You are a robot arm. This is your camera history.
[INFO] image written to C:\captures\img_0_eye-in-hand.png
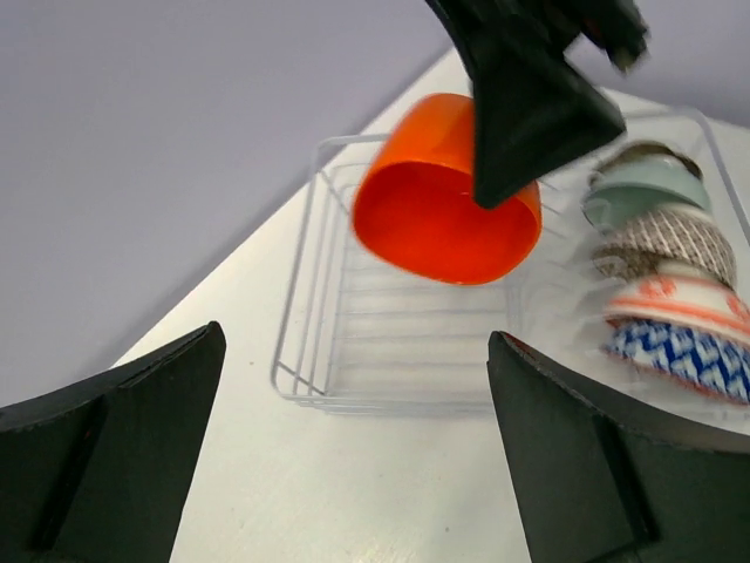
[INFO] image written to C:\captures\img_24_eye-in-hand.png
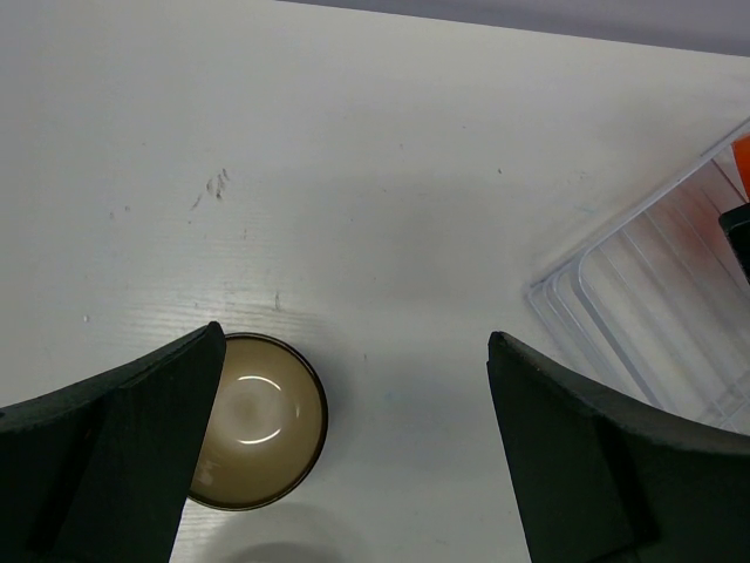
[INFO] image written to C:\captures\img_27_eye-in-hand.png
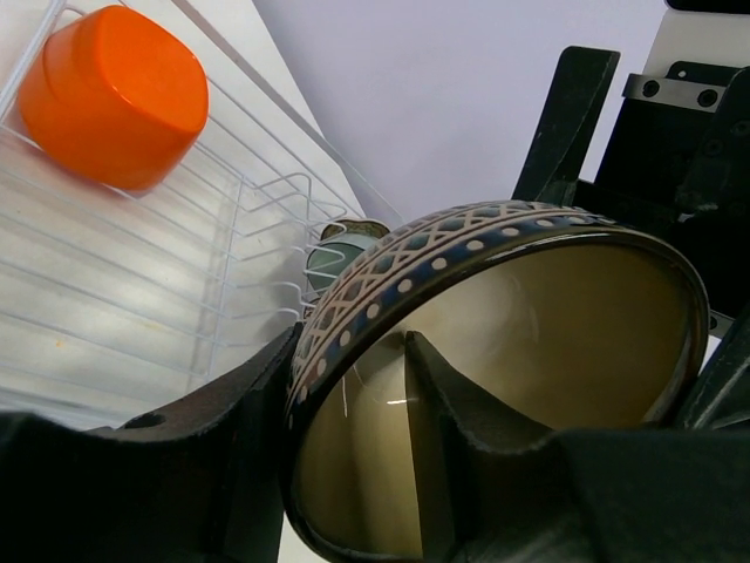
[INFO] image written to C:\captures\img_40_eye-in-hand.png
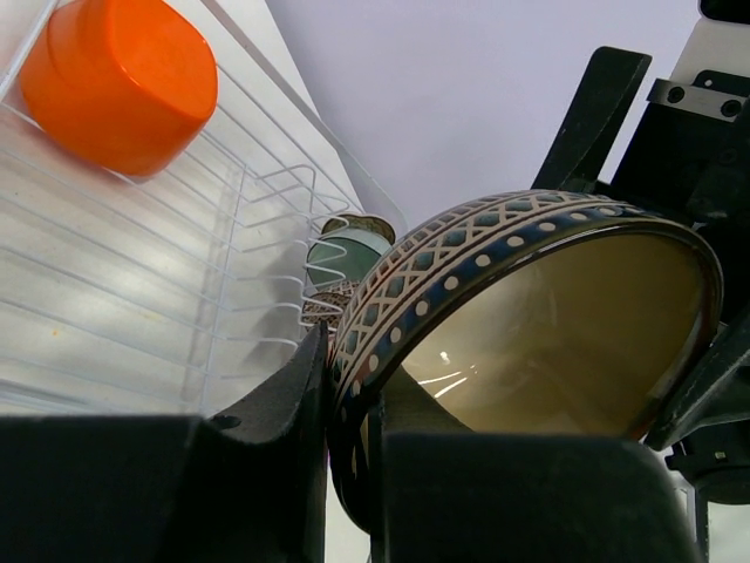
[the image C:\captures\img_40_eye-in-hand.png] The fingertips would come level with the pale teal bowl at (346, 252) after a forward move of 245 mm.
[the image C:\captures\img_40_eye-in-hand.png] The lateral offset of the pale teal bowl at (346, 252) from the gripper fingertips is 25 mm left.
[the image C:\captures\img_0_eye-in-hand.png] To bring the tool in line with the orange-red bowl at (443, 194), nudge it right.
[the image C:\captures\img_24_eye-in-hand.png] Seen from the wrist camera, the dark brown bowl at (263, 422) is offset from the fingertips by 77 mm left.
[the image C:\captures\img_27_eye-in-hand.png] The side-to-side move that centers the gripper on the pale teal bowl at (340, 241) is 32 mm left.
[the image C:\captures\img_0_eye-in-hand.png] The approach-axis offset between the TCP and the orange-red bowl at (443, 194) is 168 mm.
